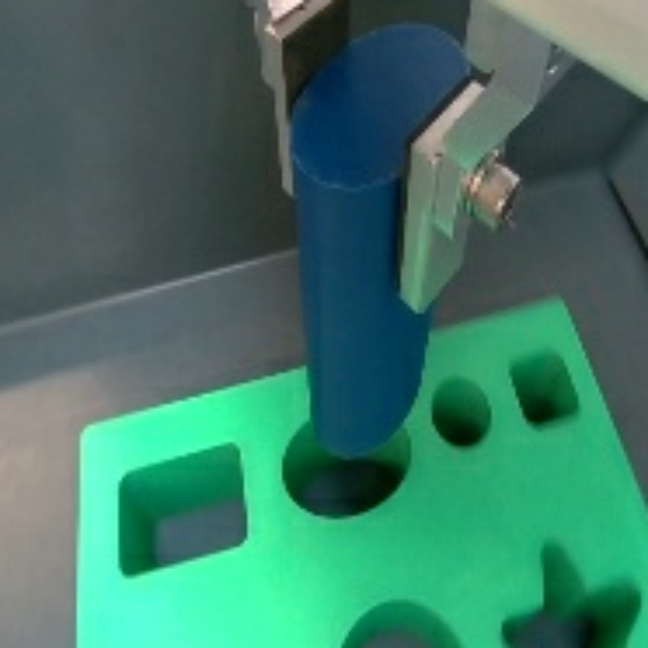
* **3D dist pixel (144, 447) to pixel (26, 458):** 9.9 cm
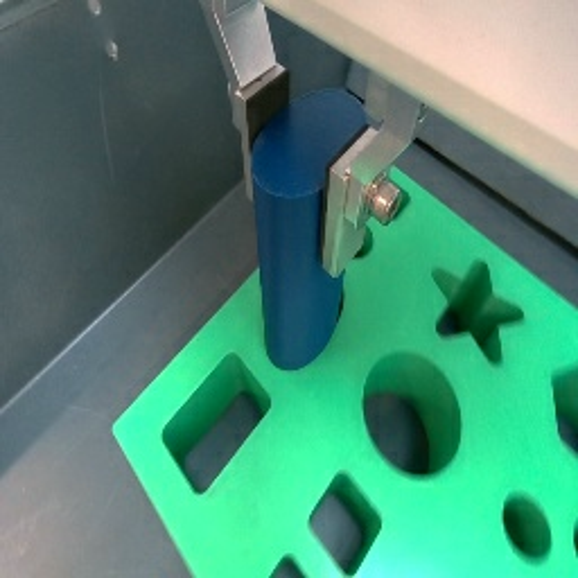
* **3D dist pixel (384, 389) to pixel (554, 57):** 20.1 cm
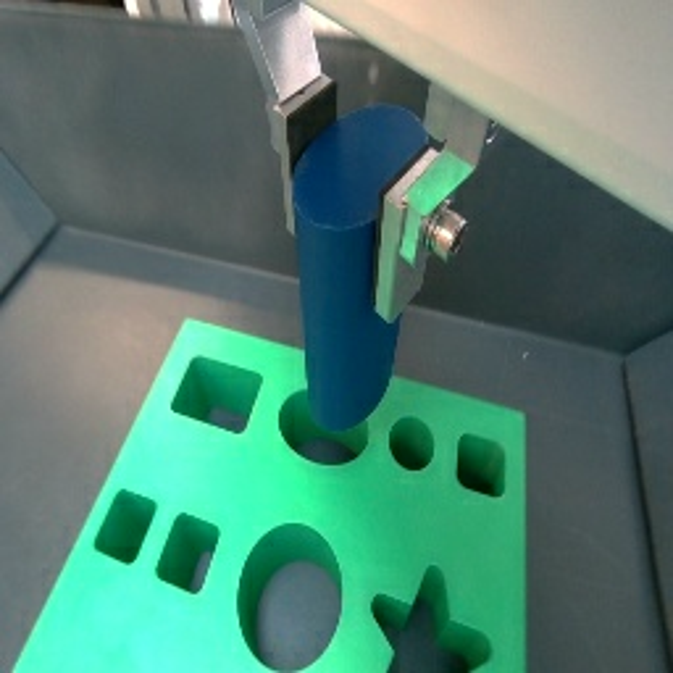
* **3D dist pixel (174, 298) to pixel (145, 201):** 7.6 cm
